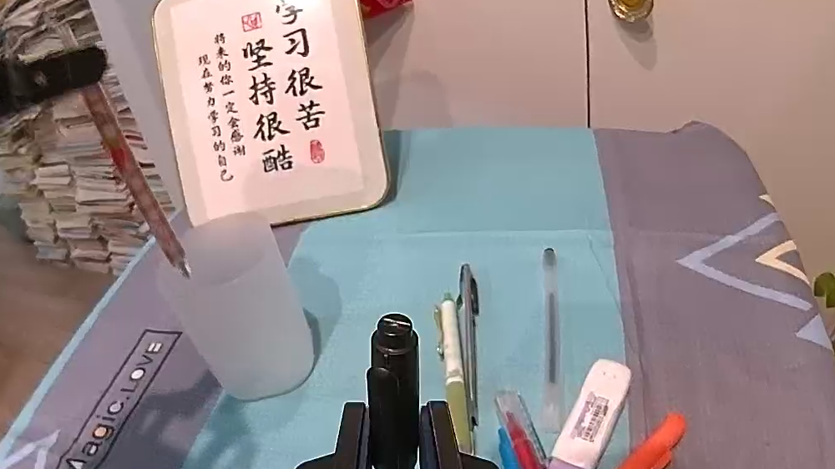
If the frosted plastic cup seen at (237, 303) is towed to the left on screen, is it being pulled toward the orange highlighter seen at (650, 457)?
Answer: no
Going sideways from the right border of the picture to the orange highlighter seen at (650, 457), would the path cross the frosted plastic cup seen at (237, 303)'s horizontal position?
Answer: no
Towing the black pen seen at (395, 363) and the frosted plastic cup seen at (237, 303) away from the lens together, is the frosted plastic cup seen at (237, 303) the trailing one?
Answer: no
